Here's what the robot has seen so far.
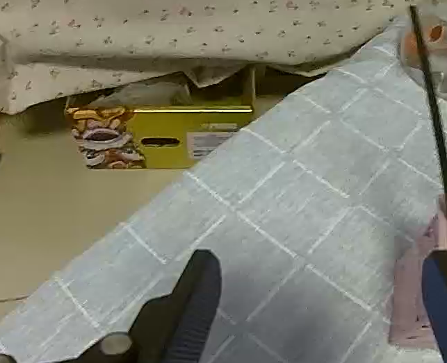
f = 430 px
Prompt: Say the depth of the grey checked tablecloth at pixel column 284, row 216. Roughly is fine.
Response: 0.34 metres

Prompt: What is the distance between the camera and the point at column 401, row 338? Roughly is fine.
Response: 0.26 metres

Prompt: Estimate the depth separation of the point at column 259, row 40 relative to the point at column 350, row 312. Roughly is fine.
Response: 0.29 metres

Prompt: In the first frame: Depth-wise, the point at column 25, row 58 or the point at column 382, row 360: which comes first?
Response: the point at column 382, row 360

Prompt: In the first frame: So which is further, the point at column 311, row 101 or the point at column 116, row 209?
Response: the point at column 116, row 209

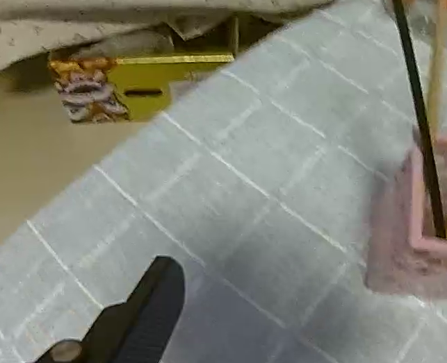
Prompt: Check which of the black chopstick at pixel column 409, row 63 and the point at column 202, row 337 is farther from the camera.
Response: the point at column 202, row 337

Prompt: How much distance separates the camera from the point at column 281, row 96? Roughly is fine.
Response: 0.37 metres

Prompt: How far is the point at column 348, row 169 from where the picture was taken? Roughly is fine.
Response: 0.33 metres

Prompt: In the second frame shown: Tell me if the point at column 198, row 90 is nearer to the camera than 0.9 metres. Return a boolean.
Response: true

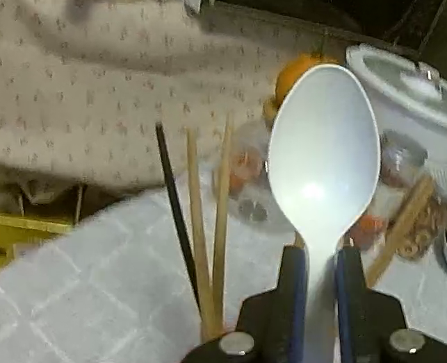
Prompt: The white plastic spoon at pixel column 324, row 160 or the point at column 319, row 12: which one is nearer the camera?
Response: the white plastic spoon at pixel column 324, row 160

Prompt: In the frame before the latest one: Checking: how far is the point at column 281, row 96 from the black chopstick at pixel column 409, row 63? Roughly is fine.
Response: 0.18 metres

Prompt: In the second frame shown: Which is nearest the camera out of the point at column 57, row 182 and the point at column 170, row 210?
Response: the point at column 170, row 210

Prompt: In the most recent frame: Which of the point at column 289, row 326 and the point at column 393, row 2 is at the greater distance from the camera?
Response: the point at column 393, row 2

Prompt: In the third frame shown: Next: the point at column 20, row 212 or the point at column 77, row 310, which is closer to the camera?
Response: the point at column 77, row 310

